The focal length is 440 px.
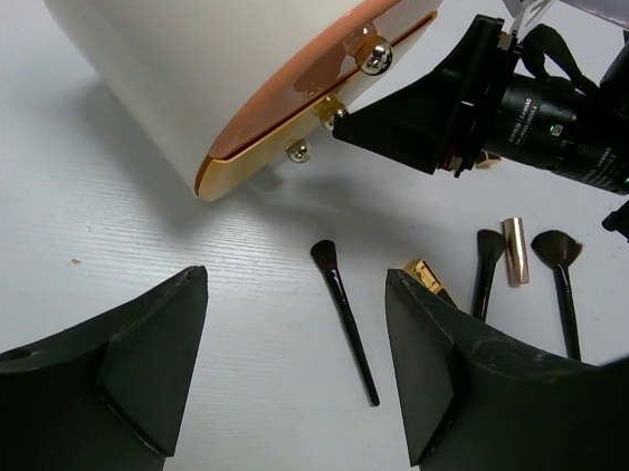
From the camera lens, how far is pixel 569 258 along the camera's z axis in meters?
0.562

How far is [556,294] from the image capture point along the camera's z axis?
0.553 meters

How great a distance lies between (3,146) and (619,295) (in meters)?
0.732

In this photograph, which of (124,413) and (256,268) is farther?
(256,268)

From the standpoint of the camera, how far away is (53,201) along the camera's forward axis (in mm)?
376

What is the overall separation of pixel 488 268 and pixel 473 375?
1.572 feet

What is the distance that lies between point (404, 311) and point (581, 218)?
58.5cm

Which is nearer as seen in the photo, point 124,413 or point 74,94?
point 124,413

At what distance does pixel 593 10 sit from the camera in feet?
2.365

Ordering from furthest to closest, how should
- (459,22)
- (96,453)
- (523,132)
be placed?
(459,22), (523,132), (96,453)

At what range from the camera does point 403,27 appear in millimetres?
286

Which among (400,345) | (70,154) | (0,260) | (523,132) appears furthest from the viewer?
(70,154)

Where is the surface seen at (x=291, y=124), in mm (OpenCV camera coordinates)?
(-16, -74, 292)

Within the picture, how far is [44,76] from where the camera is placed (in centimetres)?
39.2

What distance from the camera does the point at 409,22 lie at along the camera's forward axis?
0.944 ft

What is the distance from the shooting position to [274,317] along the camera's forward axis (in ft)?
1.389

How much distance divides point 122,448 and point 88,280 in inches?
12.91

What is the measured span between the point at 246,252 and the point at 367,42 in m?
0.236

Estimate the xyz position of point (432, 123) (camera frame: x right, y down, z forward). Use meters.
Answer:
(0.080, -0.076, 0.294)

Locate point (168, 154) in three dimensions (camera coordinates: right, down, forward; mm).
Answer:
(-104, -58, 309)

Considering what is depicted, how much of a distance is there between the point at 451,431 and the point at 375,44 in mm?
229

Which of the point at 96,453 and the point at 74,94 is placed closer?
the point at 96,453

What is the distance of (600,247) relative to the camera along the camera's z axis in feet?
1.957
